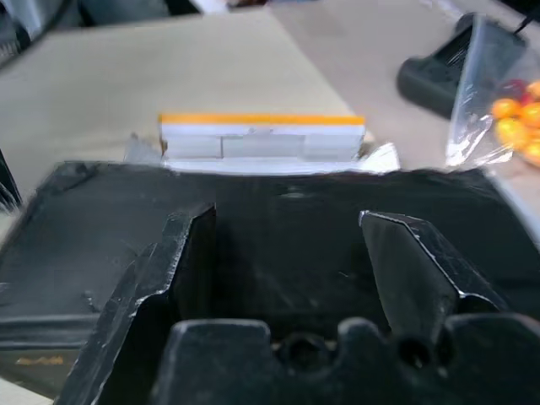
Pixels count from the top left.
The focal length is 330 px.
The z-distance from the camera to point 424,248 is 72 millimetres.
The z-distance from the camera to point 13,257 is 100 millimetres.
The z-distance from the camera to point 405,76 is 316 millimetres.
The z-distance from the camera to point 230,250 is 107 millimetres.
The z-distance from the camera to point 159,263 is 67 millimetres.
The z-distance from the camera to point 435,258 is 69 millimetres.
